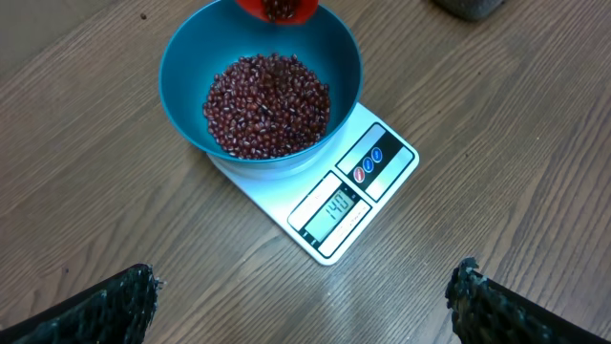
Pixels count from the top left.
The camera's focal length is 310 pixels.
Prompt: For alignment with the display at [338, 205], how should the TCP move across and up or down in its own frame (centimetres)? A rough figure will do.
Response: 3 centimetres to the right / 9 centimetres down.

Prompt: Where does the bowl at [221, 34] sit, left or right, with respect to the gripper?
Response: Left.

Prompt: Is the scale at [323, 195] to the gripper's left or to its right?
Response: Right.

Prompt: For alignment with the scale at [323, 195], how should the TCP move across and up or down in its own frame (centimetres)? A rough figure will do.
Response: 2 centimetres to the right / 8 centimetres down.

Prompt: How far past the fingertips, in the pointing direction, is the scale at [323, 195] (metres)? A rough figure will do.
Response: Approx. 0.19 metres.

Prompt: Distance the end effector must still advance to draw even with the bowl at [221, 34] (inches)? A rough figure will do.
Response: Approx. 10 inches.

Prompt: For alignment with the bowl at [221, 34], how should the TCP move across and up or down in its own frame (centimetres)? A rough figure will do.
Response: 8 centimetres to the left / 6 centimetres up.

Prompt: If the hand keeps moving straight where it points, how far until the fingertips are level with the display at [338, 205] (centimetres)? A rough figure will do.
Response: Approx. 19 centimetres.

